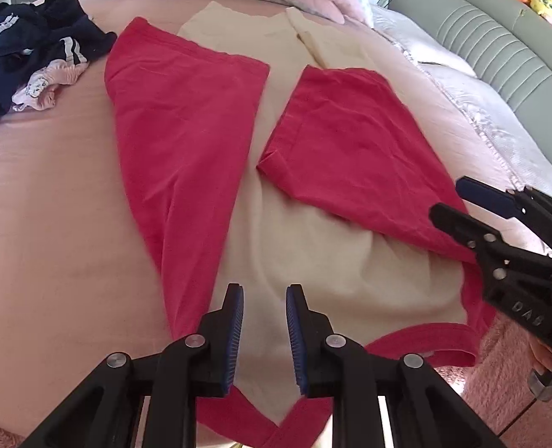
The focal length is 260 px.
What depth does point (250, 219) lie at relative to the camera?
15.2cm

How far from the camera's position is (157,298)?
144mm

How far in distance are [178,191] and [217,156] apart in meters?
0.035

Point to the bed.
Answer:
(35, 230)

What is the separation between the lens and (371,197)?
7.18 inches

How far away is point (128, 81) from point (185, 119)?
0.263 ft

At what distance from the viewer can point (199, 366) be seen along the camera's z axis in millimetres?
60

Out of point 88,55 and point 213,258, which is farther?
point 88,55

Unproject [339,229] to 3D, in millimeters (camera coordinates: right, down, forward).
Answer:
(41, 4, 166)

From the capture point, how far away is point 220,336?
7.2 centimetres

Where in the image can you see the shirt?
(301, 272)

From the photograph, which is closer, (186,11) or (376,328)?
(376,328)

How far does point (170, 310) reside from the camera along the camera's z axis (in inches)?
4.42

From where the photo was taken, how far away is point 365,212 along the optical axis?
6.72 inches

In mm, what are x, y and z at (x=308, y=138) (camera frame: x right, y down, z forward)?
(27, -69, 203)

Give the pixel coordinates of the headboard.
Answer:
(519, 62)

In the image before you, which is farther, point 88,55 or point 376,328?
point 88,55

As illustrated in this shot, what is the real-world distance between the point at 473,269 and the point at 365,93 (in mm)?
216

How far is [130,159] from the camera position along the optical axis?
0.151 metres

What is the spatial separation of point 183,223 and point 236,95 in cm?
12.0
